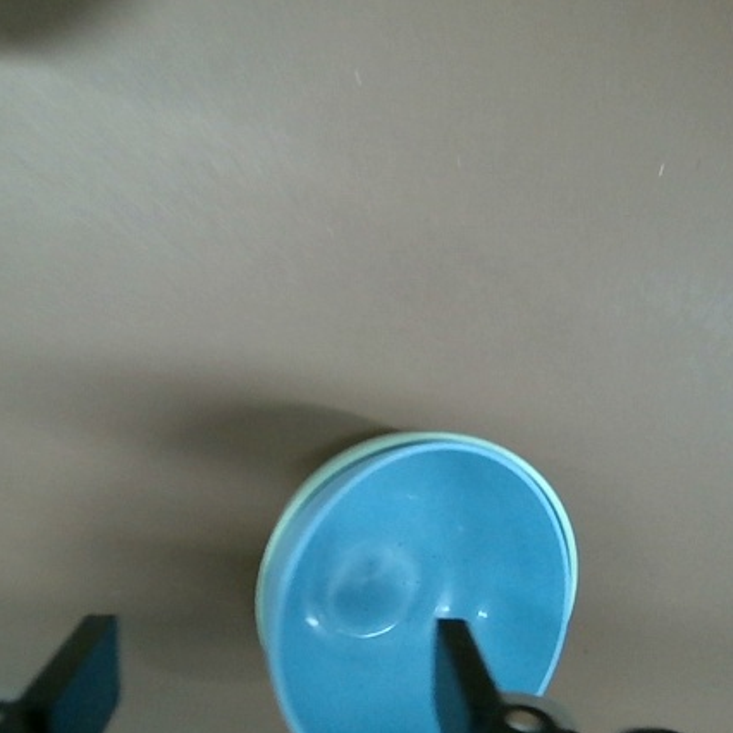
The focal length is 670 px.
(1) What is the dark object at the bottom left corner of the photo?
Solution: A gripper finger
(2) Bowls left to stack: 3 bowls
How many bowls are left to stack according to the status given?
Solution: 3 bowls
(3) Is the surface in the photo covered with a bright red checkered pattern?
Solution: No, the surface is a plain greyish-brown without any checkered pattern.
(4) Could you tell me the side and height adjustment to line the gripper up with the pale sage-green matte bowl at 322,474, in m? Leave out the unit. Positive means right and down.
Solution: [0.012, -0.023]
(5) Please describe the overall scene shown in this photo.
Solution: A blue bowl is nested inside a pale green bowl on a plain greyish-brown surface. Dark gripper fingers are visible along the lower edge, with one reaching over the blue bowl. Soft shadows fall to the left of the bowls, and most of the surface is empty.
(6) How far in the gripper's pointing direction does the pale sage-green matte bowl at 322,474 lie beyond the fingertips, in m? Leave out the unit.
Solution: 0.091
